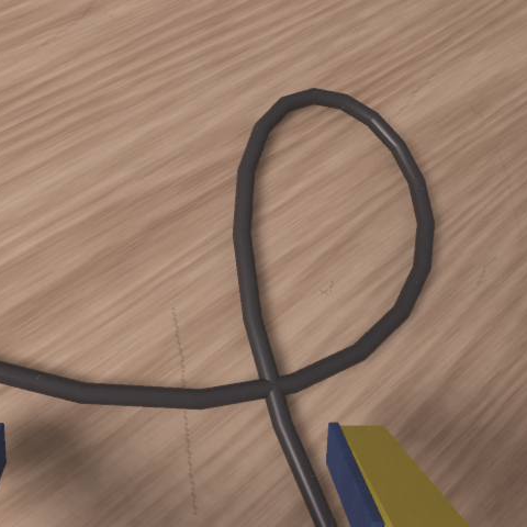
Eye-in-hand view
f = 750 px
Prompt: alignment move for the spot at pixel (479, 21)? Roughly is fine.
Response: Right: 4 inches, up: 3 inches

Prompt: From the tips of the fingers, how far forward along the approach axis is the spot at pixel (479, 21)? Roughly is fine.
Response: 5 inches

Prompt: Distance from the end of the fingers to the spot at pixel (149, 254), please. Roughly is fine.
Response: 2 inches

